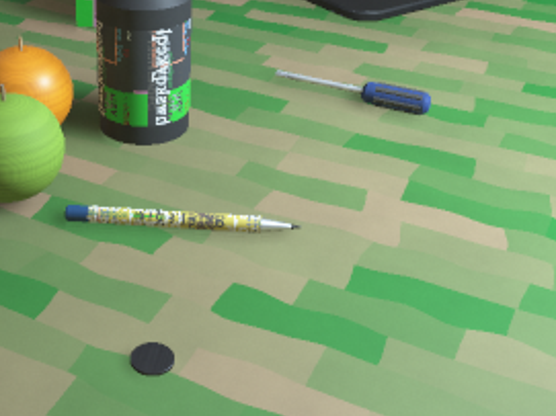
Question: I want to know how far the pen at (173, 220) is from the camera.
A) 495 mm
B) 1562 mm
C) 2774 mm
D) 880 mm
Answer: A) 495 mm

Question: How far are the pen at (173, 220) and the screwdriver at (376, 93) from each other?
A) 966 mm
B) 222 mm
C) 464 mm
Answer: B) 222 mm

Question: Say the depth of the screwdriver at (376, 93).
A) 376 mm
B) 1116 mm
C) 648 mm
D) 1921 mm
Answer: C) 648 mm

